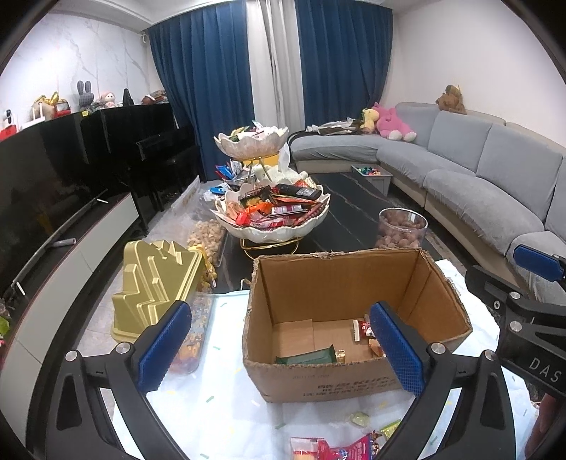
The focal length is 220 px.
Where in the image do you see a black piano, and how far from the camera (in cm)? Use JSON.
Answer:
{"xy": [148, 149], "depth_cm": 131.6}

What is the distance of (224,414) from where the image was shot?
0.743ft

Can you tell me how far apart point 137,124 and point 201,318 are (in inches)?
80.85

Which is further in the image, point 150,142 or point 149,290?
point 150,142

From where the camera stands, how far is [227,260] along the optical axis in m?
0.525

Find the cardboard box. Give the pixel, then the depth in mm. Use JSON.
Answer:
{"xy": [339, 386], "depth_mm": 186}

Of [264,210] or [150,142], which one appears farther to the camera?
[150,142]

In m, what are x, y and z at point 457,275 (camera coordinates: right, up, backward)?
(0.413, -0.082, -0.378)

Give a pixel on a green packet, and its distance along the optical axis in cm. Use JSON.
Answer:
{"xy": [307, 359], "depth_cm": 27.5}

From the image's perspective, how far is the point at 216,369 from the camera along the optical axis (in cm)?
29.0

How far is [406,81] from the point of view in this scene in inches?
71.51

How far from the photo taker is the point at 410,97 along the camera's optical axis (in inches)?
74.26

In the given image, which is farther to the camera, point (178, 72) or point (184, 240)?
point (178, 72)

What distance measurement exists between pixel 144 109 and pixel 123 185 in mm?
884

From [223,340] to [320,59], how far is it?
2766mm

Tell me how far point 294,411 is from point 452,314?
0.236 m

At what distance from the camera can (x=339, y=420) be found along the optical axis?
20.8 cm

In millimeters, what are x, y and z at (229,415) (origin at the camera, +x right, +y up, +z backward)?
(-72, -245, -225)

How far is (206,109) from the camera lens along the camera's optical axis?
2.053 meters

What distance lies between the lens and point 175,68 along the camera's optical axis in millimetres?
1714
